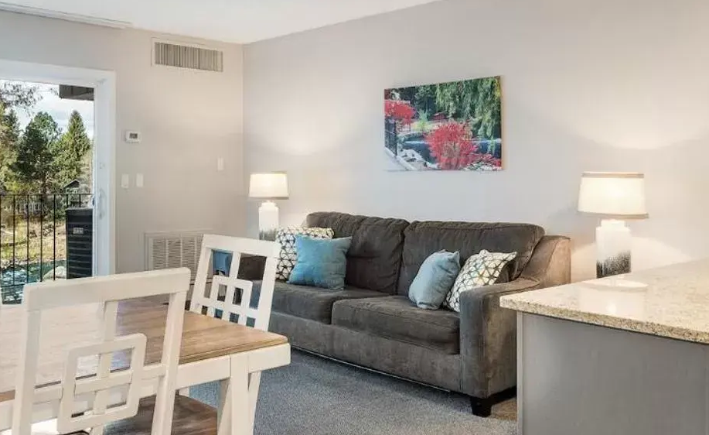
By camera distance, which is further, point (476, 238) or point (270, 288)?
point (476, 238)

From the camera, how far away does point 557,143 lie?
473 cm

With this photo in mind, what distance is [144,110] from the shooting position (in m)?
5.76

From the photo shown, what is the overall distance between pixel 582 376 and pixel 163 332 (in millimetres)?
1193

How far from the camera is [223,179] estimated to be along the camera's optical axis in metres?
6.40

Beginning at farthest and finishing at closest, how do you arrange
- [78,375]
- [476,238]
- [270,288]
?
1. [476,238]
2. [270,288]
3. [78,375]

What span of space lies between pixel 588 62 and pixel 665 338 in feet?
9.39

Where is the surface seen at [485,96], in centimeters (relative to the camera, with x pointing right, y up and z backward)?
(81, 79, -497)

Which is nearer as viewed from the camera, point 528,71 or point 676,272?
point 676,272

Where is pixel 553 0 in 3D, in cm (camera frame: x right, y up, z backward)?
(115, 132, -472)

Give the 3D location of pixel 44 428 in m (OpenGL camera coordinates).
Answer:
(-0.88, -0.60, -1.89)

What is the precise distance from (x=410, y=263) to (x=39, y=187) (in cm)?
298

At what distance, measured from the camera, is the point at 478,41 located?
16.5 ft

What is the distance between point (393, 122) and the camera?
5431 mm

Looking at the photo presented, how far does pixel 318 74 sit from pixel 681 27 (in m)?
2.62

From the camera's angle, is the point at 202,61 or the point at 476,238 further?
the point at 202,61

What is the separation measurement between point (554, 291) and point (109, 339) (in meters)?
1.59

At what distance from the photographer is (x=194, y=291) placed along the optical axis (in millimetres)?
2385

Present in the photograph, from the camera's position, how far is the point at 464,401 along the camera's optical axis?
400 centimetres

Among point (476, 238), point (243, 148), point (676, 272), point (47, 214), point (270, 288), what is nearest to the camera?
point (270, 288)

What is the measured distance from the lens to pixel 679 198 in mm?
4290

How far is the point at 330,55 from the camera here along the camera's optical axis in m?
5.84

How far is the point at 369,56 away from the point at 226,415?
4217 millimetres
